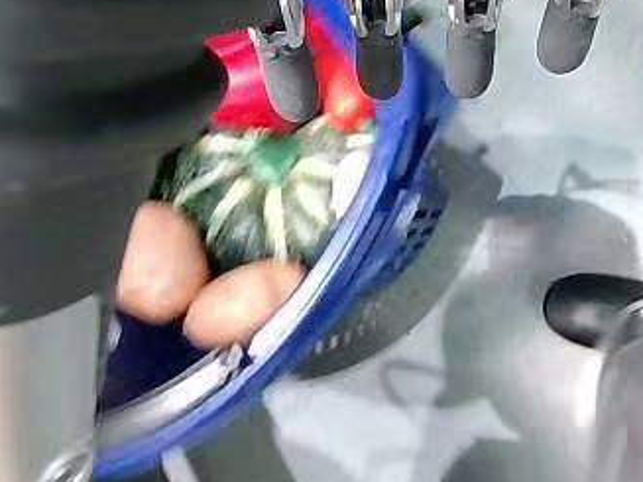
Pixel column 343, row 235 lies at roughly 284mm from the camera.
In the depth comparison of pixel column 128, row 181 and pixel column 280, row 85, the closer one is pixel column 128, row 181.
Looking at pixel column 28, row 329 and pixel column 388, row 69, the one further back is pixel column 388, row 69.
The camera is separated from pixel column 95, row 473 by 350mm.
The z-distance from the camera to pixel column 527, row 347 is 590mm.
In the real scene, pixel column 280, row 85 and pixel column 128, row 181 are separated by 99mm, point to point.
